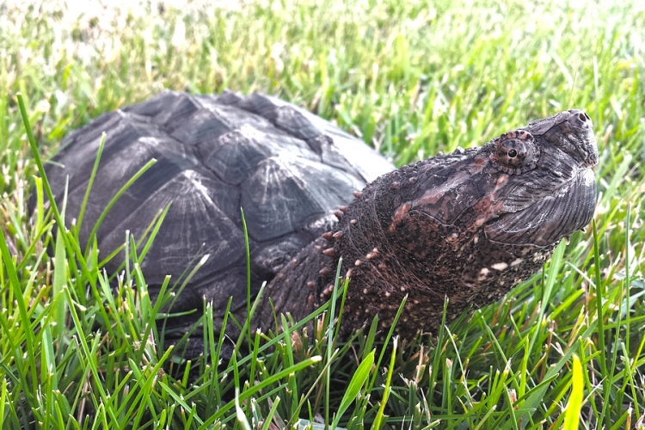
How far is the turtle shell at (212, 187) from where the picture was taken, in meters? 0.571 m.
